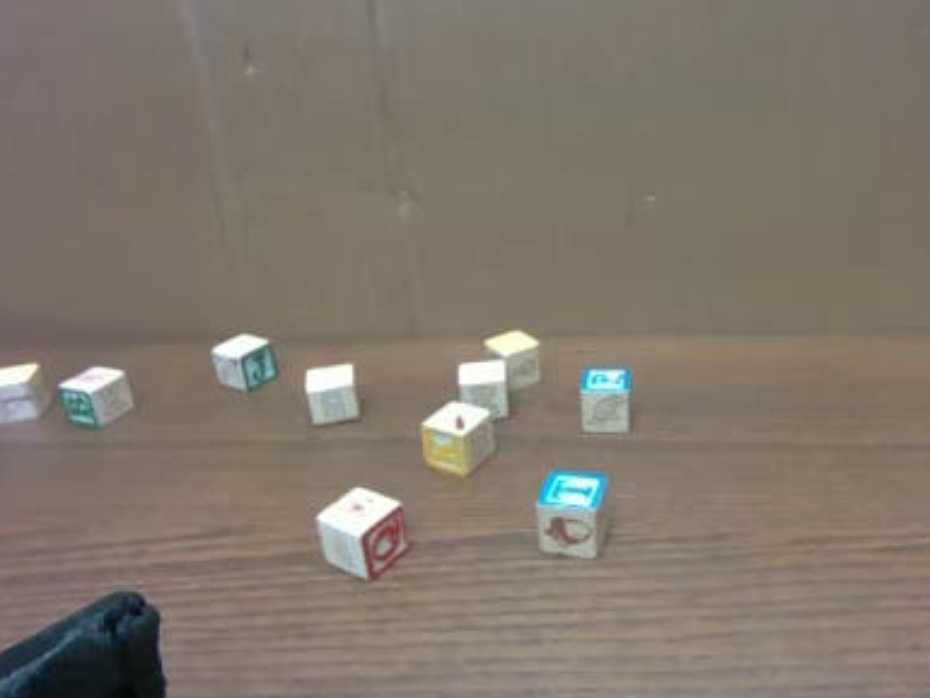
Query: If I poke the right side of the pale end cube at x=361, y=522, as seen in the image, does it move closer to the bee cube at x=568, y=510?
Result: no
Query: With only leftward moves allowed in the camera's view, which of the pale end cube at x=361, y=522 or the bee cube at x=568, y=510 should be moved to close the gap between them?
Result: the bee cube
